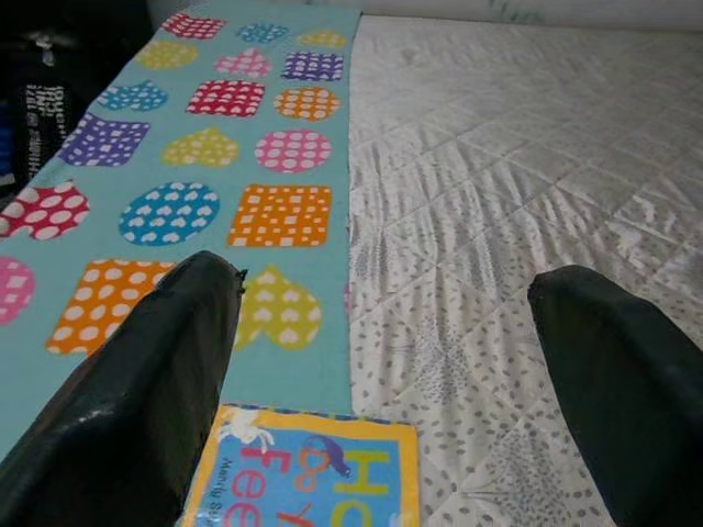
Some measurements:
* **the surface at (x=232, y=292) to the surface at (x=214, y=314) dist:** 0.012 m
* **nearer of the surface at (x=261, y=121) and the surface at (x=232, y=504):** The surface at (x=232, y=504)
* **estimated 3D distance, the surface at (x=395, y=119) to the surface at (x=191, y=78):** 0.429 m
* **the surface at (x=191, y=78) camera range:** 0.907 m
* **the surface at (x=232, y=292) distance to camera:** 0.096 m
